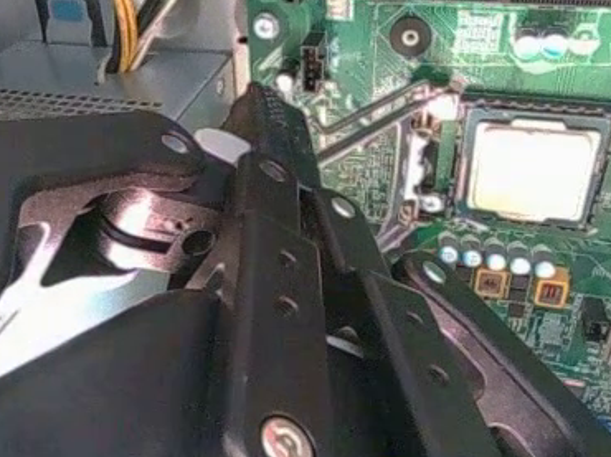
Less than 7 cm from the camera: is that where the spot at pixel (x=496, y=25) is? Write 1 for yes and 0 for no.
0
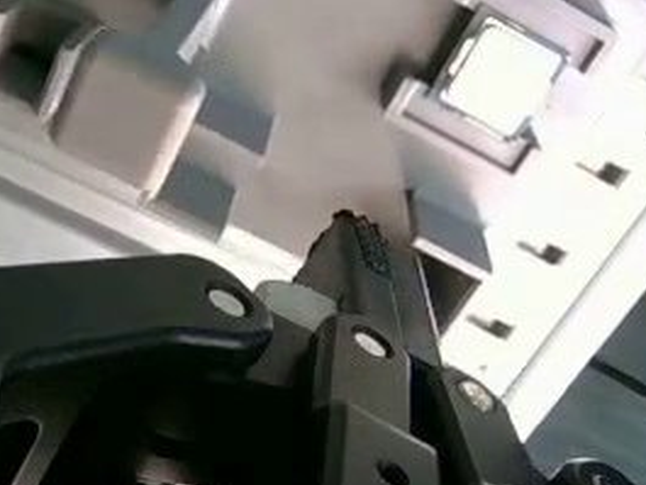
Less than 76 cm from the camera: is that where the spot at pixel (x=408, y=54) is? Write 1 for yes and 0 for no.
1
